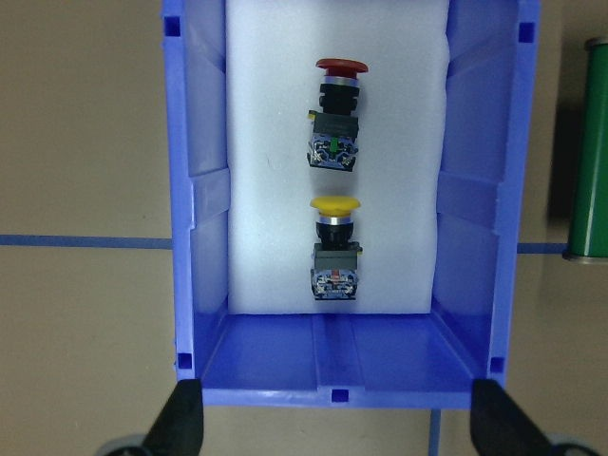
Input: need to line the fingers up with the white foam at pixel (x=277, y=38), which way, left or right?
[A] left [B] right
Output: A
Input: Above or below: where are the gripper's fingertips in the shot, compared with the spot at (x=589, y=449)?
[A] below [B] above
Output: B
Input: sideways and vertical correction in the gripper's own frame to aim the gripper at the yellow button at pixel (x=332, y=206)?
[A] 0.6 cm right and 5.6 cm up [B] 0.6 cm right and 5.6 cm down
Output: A
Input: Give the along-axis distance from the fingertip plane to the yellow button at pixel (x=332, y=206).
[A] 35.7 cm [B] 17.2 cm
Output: B
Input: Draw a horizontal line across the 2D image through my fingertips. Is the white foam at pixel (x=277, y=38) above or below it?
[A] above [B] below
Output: A
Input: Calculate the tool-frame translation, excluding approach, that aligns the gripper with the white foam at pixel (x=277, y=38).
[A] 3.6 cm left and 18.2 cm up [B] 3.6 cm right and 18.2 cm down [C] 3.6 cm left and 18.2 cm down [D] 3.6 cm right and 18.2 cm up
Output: A
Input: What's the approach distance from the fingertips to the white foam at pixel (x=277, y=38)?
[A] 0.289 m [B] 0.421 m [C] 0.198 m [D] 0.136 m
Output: C
